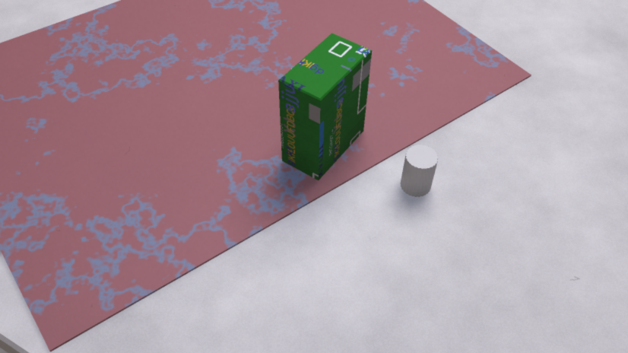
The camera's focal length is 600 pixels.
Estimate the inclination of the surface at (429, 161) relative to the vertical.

~89 degrees.

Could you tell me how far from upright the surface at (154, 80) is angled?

~90 degrees.

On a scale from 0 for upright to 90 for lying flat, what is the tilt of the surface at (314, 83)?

~90 degrees.

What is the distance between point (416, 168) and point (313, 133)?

~61 mm.

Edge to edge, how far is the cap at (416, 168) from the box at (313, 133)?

~40 mm.

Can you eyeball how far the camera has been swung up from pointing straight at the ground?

~40 degrees.

